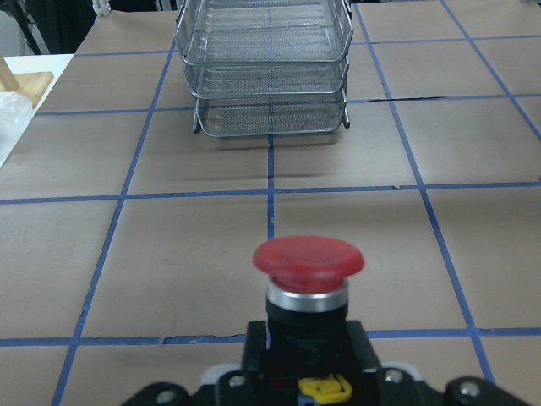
**Question:** Which object, pixel <490, 240> or pixel <84, 93>, has more distance to the camera?
**Answer:** Pixel <84, 93>

**Question:** Along the optical axis, what's the offset from pixel <40, 382> to pixel <163, 210>? Give it in millimetres.
**Answer:** Approximately 166 mm

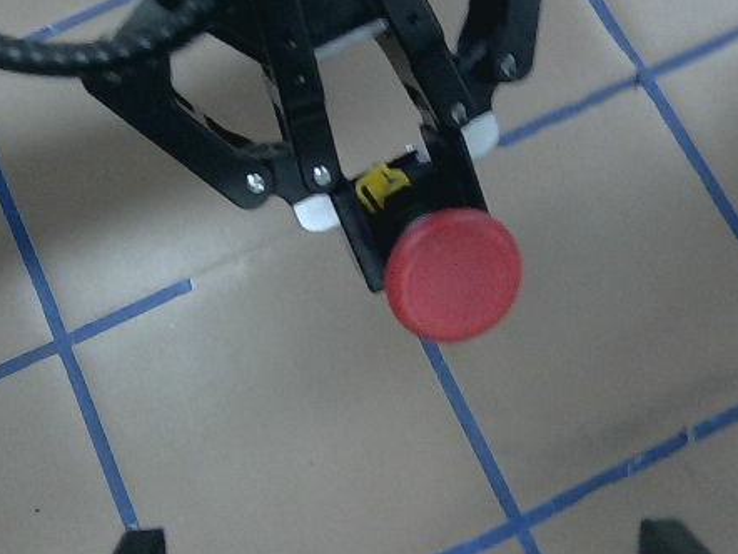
**Question:** Which object, pixel <201, 4> or pixel <259, 414>, has more distance to the camera?
**Answer:** Pixel <259, 414>

**Question:** Along the optical axis, what's the offset from pixel <122, 451> to pixel <662, 40>? Give it in millimetres.
**Answer:** Approximately 84 mm

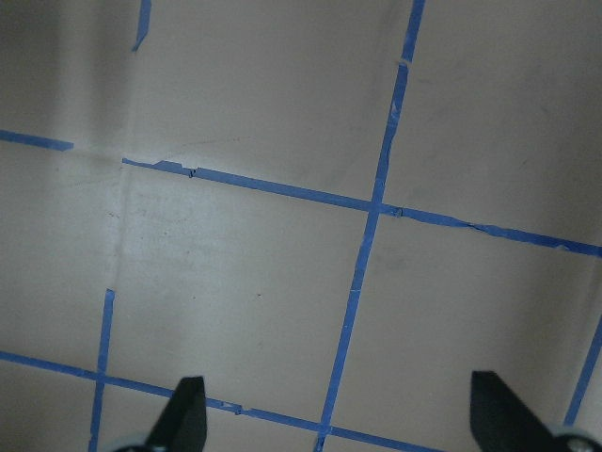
**Question:** Which object, pixel <457, 67> or pixel <49, 360>, has more distance to the camera?
**Answer:** Pixel <49, 360>

